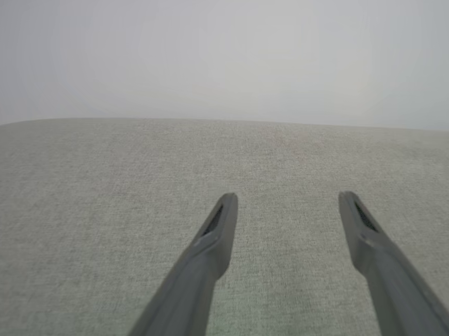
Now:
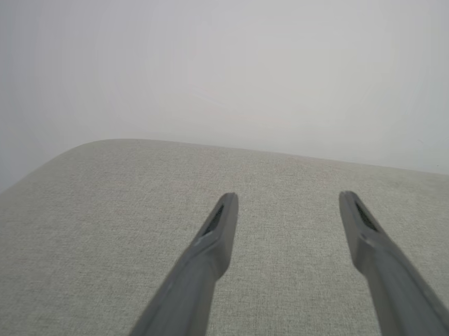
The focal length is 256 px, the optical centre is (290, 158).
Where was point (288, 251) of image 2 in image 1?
[269, 306]
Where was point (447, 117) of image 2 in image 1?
out of view
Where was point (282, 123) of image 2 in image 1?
[253, 81]
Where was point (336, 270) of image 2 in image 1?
[357, 334]
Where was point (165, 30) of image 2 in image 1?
out of view
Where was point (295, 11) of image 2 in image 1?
out of view
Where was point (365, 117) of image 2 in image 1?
[358, 66]
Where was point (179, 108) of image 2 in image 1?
[109, 70]
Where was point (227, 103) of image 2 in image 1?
[174, 57]
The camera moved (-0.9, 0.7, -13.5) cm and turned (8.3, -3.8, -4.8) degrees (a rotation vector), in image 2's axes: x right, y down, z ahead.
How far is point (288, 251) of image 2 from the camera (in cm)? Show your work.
Match in image 1: (269, 306)
Lens distortion: small
Without the rotation = (269, 306) rotated by (-8.3, 3.8, 4.8) degrees = (270, 358)
Shift in y = 358 - 251 = 107 px
Pixels from centre = 358 - 158 = 200 px
Depth = (focal length × move down - pixels from centre × move ahead) / shift = (256 × 0.7 - 200 × (-13.5)) / 107 = (179.2 - (-2700)) / 107 = 2879.2 / 107 = 26.9 cm
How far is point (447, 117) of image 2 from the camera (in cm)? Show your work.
Match in image 1: out of view, so can't triangulate
Depth ≈ 68.9 cm
